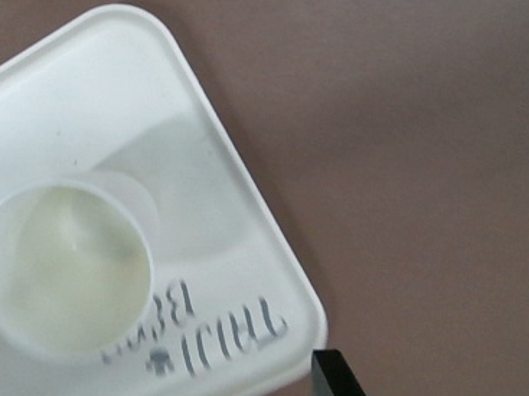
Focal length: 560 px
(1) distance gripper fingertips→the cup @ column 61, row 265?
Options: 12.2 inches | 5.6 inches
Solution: 5.6 inches
